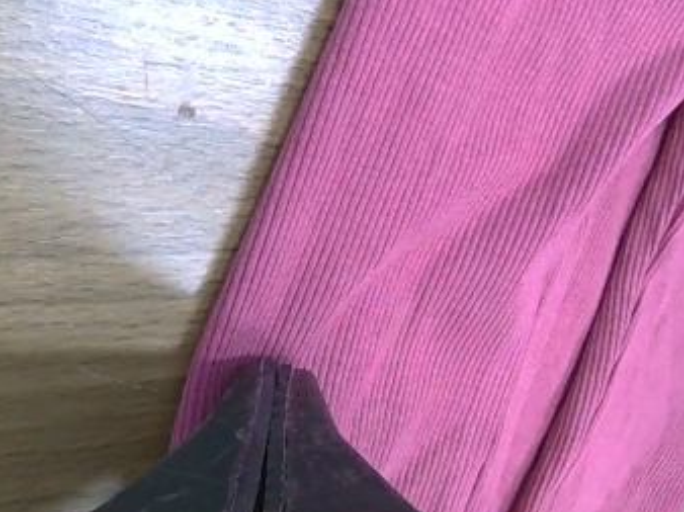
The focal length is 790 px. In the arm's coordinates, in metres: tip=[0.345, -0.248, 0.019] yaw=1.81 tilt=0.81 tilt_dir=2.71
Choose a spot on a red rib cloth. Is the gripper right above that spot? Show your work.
Red rib cloth: at (634, 29)
Where the gripper would land: (271, 376)
Gap right in the picture ≈ 0.087 m
Gap up in the picture ≈ 0.064 m
Picture right, in the arm's axes = (cos(yaw), sin(yaw)) = (cos(1.81), sin(1.81)) = (-0.237, 0.972)
Picture up, in the arm's axes = (-sin(yaw), cos(yaw)) = (-0.972, -0.237)
Move = gap right × picture right + gap up × picture up = 0.087 × (-0.237, 0.972) + 0.064 × (-0.972, -0.237) = (-0.083, 0.069) m
Target = tip + move = (0.345, -0.248) + (-0.083, 0.069) = (0.262, -0.179) m
Length of the move = √((-0.083)² + 0.069²) = 0.108 m
Lined up (within 0.02 m)? 0.108 ≥ 0.02, so no
